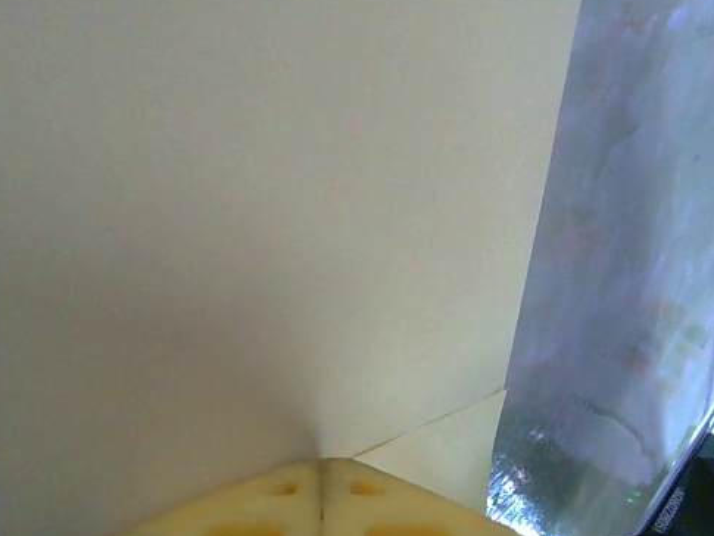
Am I right that pixel column 318, row 158 is closer to the camera than pixel column 486, row 203, or not?
A: Yes B: No
A: Yes

Distance of pixel column 308, row 240 from the lens?
A: 364 millimetres B: 218 millimetres C: 78 millimetres D: 131 millimetres
C: 78 millimetres

Work out how far pixel column 351, row 289 is from the camera's viewpoint.
A: 173 millimetres B: 123 millimetres C: 62 millimetres D: 88 millimetres
D: 88 millimetres

Tell me if pixel column 420, row 212 is nearer to the camera than 50 millimetres.
A: No B: Yes
A: No

Not the pixel distance, the real one: how far is pixel column 420, row 212 from pixel column 318, row 158 (mm)?
26 millimetres

For this image, is pixel column 187, row 122 less than 31 millimetres away from the camera?
A: No B: Yes
A: No

Please tell me the depth of pixel column 641, row 68 as seen from the camera.
A: 86 millimetres B: 47 millimetres C: 155 millimetres
C: 155 millimetres

What distance separates pixel column 351, row 289 from pixel column 308, row 240 (mm)?
13 millimetres

